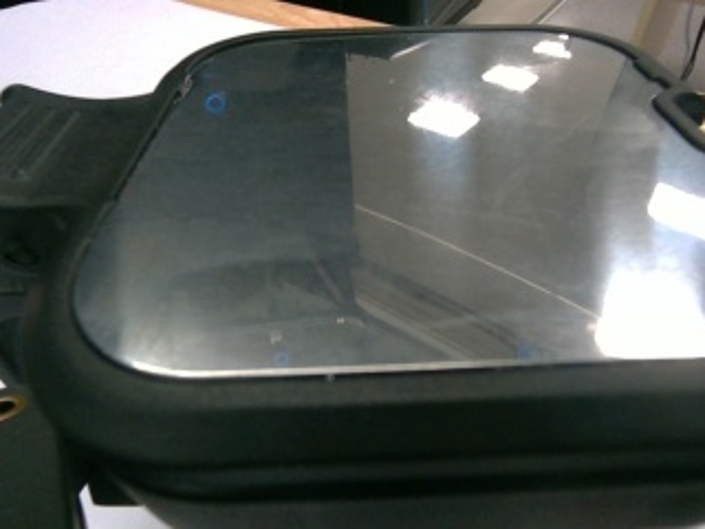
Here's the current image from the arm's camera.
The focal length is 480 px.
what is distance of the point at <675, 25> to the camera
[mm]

It's roughly 1098 mm from the lens.

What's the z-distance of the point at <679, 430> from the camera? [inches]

Estimated at 2.5 in.

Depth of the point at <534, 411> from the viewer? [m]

It's 0.063 m away.

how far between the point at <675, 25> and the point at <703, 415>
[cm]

Roughly 138.7 cm.

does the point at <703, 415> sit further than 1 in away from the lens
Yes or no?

yes

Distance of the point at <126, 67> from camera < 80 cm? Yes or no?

yes

